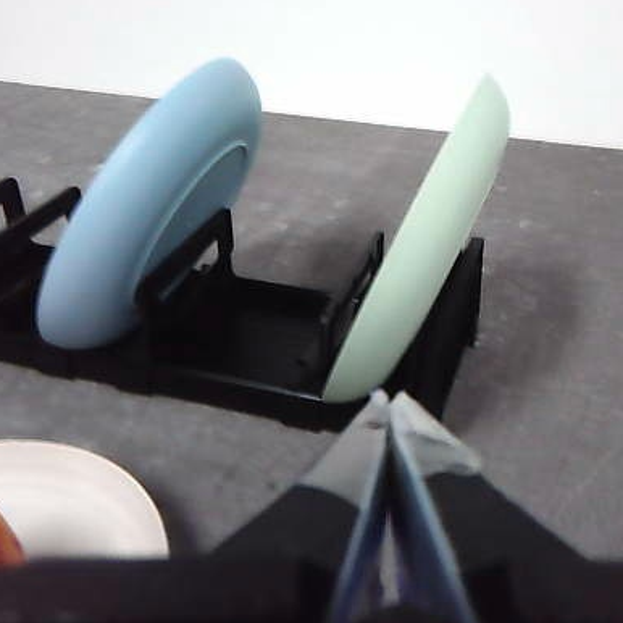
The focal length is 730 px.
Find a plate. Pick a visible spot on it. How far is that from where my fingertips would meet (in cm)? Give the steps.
Where the fingertips would meet: pixel (390, 417), depth: about 13.4 cm
Plate: pixel (178, 167), depth: about 36.5 cm
Forward = object depth - fingertip depth = 36.5 - 13.4 = 23.1 cm
Right of the fingertips: about -10.6 cm
Down from the fingertips: about -8.1 cm
Distance = sqrt(forward^2 + right^2 + down^2) = sqrt(23.1^2 + (-10.6)^2 + (-8.1)^2) = 26.7 cm
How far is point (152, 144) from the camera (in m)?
0.35
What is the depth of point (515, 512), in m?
0.09
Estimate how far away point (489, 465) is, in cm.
39.5
